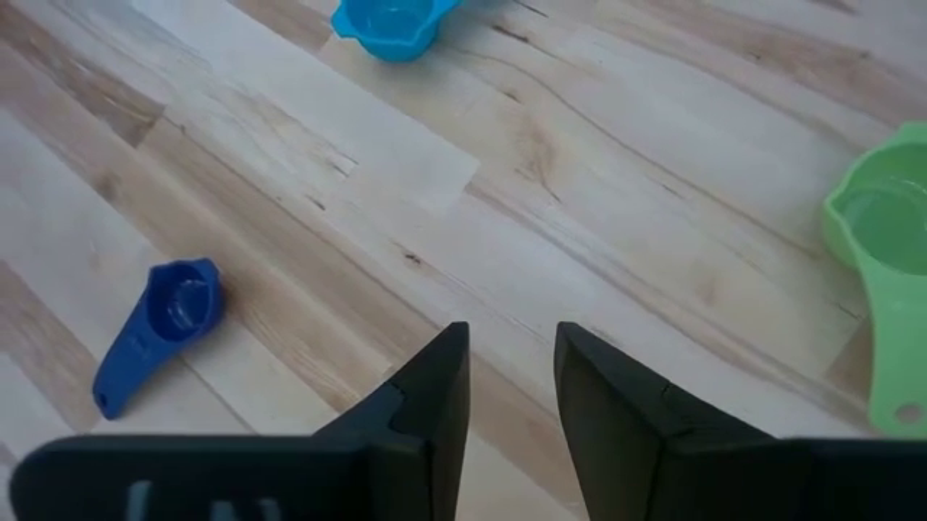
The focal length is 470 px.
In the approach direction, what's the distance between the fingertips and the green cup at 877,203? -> 0.134m.
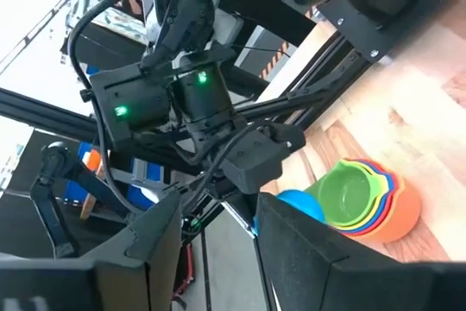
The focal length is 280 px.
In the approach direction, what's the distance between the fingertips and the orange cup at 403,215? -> 0.132m.
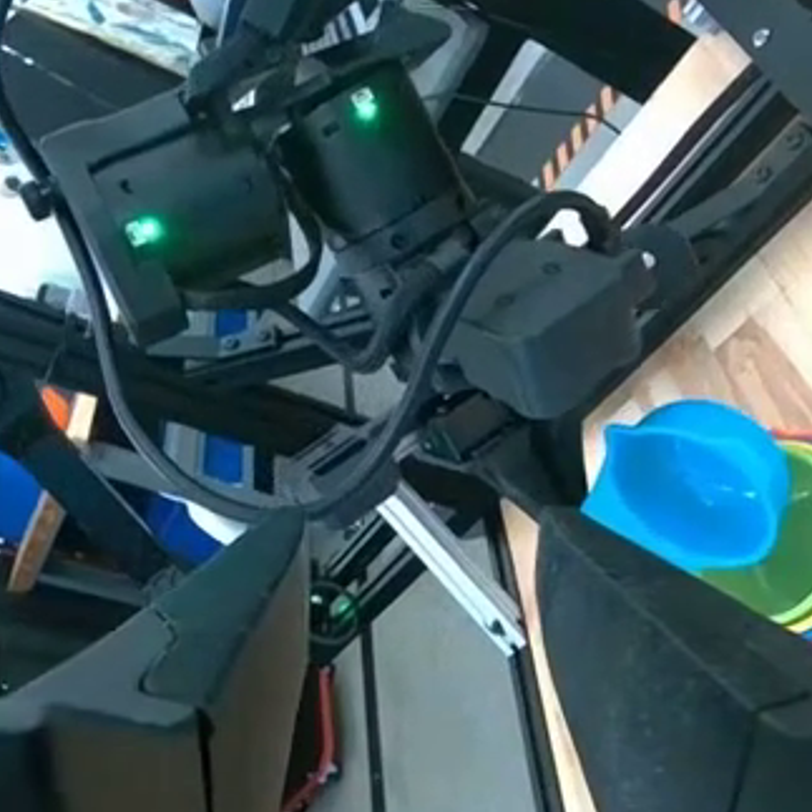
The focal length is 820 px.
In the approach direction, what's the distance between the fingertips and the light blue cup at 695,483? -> 0.163m.
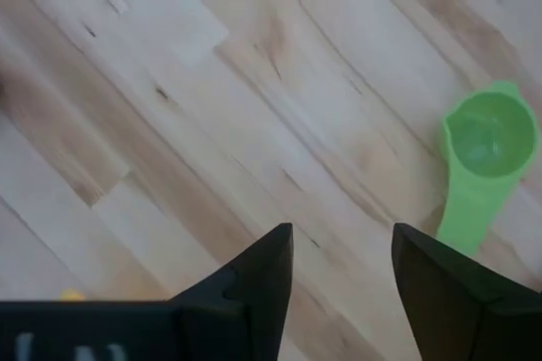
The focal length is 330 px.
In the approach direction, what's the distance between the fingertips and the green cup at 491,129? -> 0.156m.
